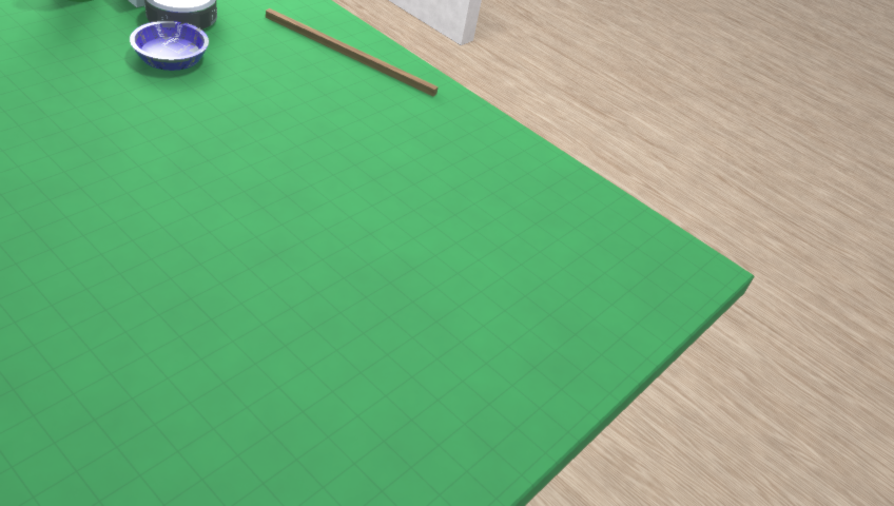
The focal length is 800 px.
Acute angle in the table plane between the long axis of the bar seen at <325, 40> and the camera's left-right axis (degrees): 31
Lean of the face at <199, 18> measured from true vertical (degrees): 0
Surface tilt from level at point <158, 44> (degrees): 1
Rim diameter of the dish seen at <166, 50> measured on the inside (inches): 3.0
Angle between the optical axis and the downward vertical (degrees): 48
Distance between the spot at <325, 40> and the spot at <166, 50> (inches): 7.6
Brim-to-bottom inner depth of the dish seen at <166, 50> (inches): 0.6
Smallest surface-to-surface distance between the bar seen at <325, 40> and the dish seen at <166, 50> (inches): 4.3
